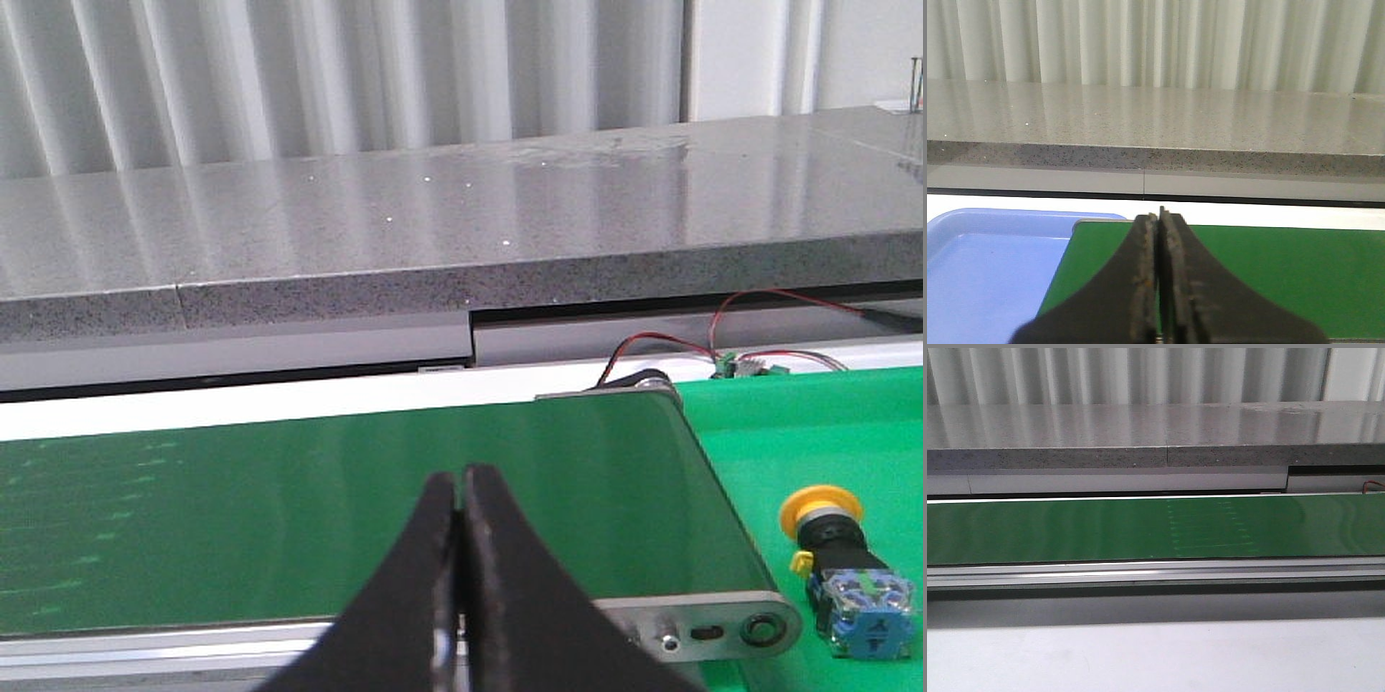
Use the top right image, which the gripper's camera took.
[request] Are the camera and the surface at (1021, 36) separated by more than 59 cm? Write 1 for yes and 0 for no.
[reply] 1
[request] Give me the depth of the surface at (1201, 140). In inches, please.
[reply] Maybe 24 in.
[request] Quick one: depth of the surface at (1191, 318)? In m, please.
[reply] I'd say 0.06 m.
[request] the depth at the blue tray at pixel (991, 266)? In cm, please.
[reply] About 42 cm.
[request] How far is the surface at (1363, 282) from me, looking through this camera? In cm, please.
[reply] The surface at (1363, 282) sits about 31 cm away.
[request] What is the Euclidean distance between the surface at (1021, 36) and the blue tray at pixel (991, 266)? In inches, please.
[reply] About 34 in apart.
